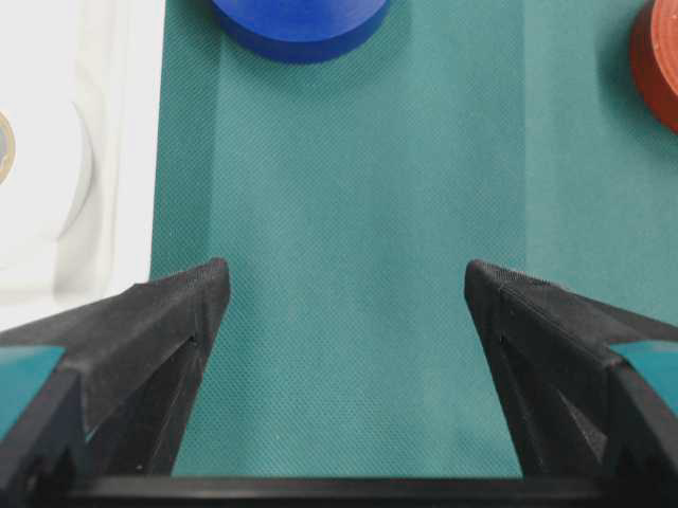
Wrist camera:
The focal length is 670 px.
What's the 3D distance point <251, 109> to point <362, 270>? Report lengths in mm. Tell me briefly.
Answer:
72 mm or so.
Estimate the distance from the camera to point <660, 312>. Report lengths in mm. Tell me briefly.
Answer:
About 242 mm from the camera.
Between point <604, 92> and point <208, 449>, how far is it? Report lengths in mm. Tell me briefly.
Answer:
Somewhere around 196 mm.
the depth at point <604, 92>? Report lengths in mm. Tell me briefly.
Answer:
Roughly 257 mm from the viewpoint.
For this image, determine the depth of point <163, 72>. Report lengths in mm. Tell me briefly.
Answer:
It's 249 mm away.
What's the straight distance from point <163, 72> over to point <346, 180>? Report lengths in mm. Tell me briefly.
Answer:
Close to 79 mm.
